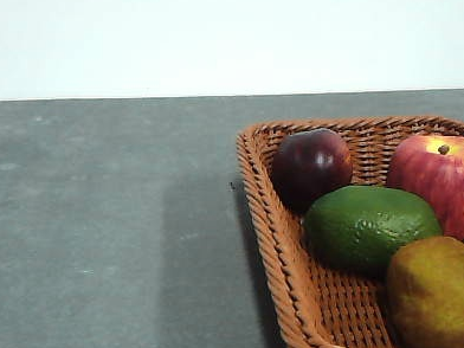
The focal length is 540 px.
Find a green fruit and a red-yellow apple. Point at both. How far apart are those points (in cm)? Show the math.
Green fruit: pixel (358, 225), depth ≈ 31.7 cm
Red-yellow apple: pixel (450, 171), depth ≈ 34.1 cm
Offset across the image ≈ 7.2 cm
Depth offset = 34.1 - 31.7 = 2.4 cm
Total distance = √(offset across the image² + depth offset²) = √(7.2² + 2.4²) = 7.6 cm
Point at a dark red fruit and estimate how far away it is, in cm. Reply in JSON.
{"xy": [313, 159], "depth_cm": 38.1}
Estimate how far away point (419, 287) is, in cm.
27.1
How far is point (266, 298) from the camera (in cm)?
34.1
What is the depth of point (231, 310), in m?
0.332
